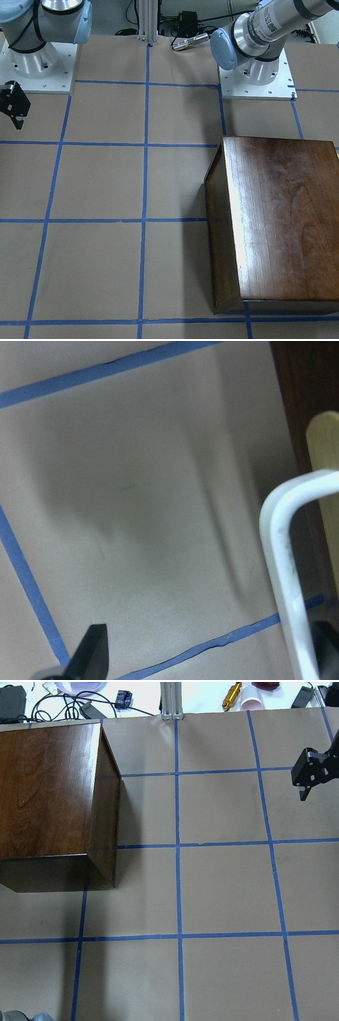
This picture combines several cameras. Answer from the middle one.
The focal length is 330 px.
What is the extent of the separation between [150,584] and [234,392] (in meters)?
0.168

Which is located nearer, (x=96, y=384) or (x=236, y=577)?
(x=96, y=384)

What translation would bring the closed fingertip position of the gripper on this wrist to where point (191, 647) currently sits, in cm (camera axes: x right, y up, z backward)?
(0.1, -6.2, -12.7)

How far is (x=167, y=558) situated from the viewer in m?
0.269

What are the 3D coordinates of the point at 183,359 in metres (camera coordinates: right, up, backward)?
(0.011, 0.113, -0.246)

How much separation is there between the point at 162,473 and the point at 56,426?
84mm

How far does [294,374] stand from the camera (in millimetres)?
158

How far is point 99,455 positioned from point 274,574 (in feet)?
0.507

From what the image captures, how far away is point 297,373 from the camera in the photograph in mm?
156

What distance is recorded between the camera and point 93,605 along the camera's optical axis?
0.266 metres

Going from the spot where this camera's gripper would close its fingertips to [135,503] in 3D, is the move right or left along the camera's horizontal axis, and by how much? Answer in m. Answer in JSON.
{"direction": "left", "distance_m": 0.045}

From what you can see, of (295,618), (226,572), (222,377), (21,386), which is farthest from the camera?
(226,572)

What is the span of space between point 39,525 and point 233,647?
19.6 centimetres

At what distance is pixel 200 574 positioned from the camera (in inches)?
10.87

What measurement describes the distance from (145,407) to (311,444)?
0.132 m

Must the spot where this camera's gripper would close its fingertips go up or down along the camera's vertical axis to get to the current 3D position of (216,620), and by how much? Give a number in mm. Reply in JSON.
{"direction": "down", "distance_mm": 39}

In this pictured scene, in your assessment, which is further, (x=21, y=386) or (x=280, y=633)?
(x=280, y=633)

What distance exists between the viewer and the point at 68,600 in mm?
262

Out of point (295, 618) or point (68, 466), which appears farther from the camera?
point (68, 466)

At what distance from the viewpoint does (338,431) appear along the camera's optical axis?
0.456ft

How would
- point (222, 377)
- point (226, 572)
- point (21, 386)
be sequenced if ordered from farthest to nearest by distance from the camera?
point (226, 572)
point (222, 377)
point (21, 386)

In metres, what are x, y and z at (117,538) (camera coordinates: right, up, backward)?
(-0.041, -0.022, -0.260)

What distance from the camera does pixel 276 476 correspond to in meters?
0.273

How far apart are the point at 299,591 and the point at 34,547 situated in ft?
0.625

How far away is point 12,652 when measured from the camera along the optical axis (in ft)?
0.858

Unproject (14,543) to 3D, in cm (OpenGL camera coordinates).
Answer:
(-11.6, -2.5, -24.8)

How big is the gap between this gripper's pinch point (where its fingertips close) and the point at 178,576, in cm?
11.4
